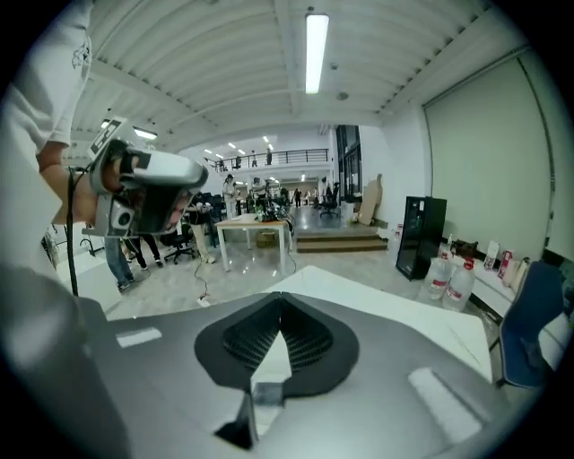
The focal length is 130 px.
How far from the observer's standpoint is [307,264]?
7.225 feet

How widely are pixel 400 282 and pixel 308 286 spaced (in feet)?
5.835

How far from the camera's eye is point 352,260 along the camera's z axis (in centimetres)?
217.2

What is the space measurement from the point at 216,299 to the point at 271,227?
1.142 m

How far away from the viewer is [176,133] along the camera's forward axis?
2501mm

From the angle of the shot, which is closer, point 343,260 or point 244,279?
point 244,279

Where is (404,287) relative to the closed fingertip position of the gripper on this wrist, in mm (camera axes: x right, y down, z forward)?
(1533, 731, 1180)

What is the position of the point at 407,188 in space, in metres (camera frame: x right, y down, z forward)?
(2.346, -0.697, 1.979)

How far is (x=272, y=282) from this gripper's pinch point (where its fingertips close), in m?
1.843

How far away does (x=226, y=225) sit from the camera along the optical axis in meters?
1.825

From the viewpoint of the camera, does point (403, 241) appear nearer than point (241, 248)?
Yes

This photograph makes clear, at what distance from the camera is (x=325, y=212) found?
493.2cm

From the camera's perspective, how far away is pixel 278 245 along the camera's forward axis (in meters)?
3.110

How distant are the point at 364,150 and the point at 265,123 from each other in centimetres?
301.2

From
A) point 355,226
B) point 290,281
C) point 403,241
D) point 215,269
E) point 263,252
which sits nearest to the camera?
point 290,281

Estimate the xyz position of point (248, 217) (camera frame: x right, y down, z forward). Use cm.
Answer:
(-59.2, -13.9, 226.3)

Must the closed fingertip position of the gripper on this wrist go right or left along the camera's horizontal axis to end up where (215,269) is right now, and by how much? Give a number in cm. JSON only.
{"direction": "left", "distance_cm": 116.5}

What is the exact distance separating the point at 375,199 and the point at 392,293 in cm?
252.3

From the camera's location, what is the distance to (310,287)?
0.494 metres

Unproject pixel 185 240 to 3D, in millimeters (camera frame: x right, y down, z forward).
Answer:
(-2026, 314, 2424)

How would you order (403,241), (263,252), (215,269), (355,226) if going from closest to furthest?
(403,241), (215,269), (263,252), (355,226)

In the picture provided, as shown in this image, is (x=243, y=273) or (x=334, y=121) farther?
(x=334, y=121)

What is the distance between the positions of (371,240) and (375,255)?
600 mm

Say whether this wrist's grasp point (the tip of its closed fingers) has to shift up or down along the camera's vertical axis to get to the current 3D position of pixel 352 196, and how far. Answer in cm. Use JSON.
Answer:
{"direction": "up", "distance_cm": 105.3}

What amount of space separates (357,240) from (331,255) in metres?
0.826

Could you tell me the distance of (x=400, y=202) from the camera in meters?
2.232

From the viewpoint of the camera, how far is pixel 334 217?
176.33 inches
